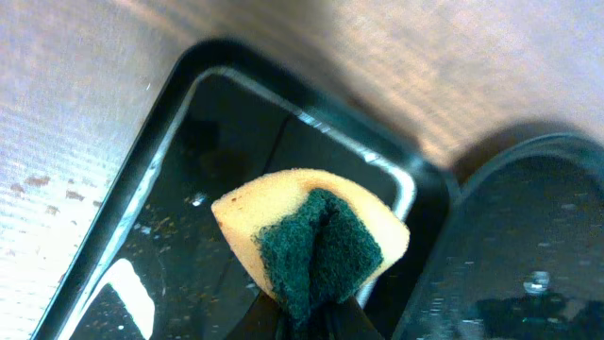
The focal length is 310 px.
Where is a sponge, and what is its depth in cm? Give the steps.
Location: (317, 237)
Endpoints: (271, 174), (356, 289)
Size in the image = sqrt((356 - 271)^2 + (289 - 174)^2) = 143 px
Actual size ≈ 3.7 cm
Distance = focal length * actual size / size in the image = 310 * 3.7 / 143 = 8.0 cm
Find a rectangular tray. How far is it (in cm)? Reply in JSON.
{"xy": [242, 124], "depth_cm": 18.9}
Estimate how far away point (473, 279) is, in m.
0.273
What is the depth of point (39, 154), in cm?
15.8
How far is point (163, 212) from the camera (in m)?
0.179
